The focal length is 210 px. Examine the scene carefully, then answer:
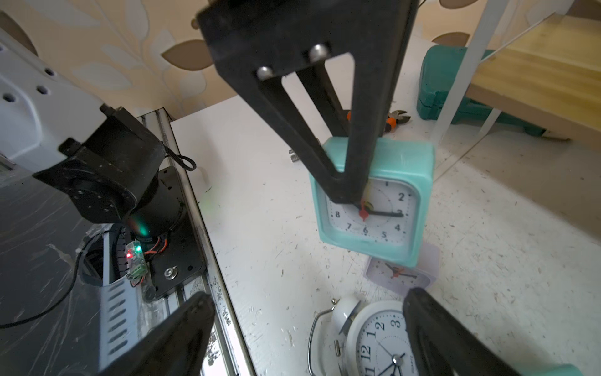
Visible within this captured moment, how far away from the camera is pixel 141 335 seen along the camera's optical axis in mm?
222

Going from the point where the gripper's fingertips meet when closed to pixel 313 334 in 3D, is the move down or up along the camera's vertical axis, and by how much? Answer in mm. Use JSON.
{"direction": "down", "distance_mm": 93}

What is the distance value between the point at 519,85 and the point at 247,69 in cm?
21.6

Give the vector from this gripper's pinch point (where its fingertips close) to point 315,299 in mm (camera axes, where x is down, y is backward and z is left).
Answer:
(69, -139, -10)

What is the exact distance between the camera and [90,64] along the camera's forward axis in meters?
0.401

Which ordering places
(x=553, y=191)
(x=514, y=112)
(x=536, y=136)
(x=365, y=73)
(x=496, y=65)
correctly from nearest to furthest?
(x=365, y=73) → (x=514, y=112) → (x=496, y=65) → (x=553, y=191) → (x=536, y=136)

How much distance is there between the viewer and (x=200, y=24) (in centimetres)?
6.1

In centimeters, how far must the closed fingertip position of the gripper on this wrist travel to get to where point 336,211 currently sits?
5.5

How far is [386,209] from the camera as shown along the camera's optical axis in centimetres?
11.5

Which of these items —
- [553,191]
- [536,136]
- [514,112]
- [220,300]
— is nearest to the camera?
[514,112]

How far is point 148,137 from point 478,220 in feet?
1.356

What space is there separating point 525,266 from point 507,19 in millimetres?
534

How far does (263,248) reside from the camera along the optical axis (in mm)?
274

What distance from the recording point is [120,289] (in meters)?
0.249

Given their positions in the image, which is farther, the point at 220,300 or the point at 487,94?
the point at 220,300

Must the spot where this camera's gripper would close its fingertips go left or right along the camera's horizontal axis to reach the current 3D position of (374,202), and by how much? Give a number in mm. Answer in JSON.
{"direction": "right", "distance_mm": 37}

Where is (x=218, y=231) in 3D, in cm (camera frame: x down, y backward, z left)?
(6.2, -29.4, 12.1)

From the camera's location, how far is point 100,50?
395mm

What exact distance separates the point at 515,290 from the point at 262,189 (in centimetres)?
32.6

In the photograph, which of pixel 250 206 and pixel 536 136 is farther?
pixel 536 136

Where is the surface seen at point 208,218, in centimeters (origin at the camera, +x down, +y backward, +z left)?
(4.7, -30.9, 14.3)

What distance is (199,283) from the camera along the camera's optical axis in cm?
25.4

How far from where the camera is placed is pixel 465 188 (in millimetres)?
303

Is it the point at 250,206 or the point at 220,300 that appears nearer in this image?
the point at 220,300

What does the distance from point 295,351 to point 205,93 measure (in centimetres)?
54.3

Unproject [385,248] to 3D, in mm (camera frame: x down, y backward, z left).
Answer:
(38, -132, -50)

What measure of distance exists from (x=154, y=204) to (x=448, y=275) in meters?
0.360
